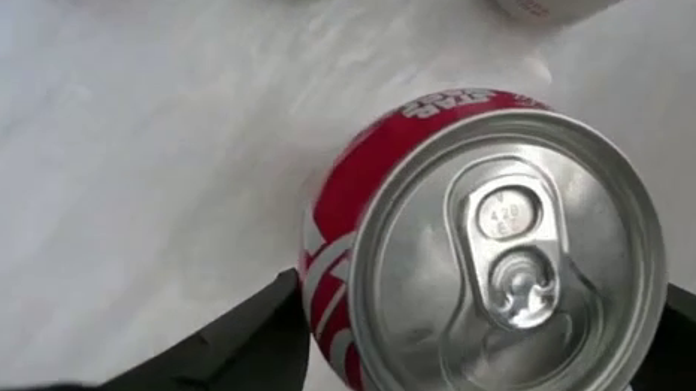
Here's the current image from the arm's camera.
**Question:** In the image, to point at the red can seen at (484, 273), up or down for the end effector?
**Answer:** Direction: up.

